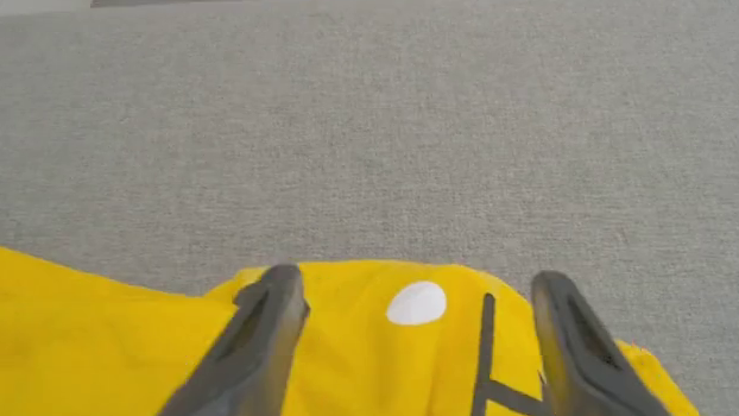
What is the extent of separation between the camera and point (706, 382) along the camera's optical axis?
203mm

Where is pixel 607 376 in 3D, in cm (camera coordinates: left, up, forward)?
(-3.3, -2.4, 8.0)

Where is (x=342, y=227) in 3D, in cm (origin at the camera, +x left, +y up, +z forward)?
(1.0, -0.8, 24.1)

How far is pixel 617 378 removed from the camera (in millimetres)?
79

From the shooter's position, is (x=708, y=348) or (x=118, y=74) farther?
(x=118, y=74)

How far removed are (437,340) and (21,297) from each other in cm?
14.6

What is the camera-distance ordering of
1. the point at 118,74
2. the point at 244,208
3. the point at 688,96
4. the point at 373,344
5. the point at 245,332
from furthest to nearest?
the point at 118,74
the point at 688,96
the point at 244,208
the point at 373,344
the point at 245,332

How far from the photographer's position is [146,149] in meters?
0.269

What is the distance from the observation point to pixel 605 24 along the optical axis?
0.308 m

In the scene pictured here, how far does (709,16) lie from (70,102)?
33.3 cm

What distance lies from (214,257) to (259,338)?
0.508 feet

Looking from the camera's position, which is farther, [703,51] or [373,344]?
[703,51]

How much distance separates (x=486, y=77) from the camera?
28.6cm

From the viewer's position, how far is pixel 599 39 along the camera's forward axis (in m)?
0.300

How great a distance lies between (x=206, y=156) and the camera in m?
0.265

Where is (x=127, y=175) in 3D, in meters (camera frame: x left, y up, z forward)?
(0.105, 0.014, 0.262)

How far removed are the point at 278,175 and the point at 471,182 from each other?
8.3 cm

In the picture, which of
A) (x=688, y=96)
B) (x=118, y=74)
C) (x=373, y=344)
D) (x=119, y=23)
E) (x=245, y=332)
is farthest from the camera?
(x=119, y=23)

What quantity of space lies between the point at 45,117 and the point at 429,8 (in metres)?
0.201

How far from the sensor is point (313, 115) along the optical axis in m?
0.275

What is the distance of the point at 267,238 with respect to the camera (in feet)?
0.785

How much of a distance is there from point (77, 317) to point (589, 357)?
0.175 m

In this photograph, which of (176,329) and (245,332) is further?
(176,329)
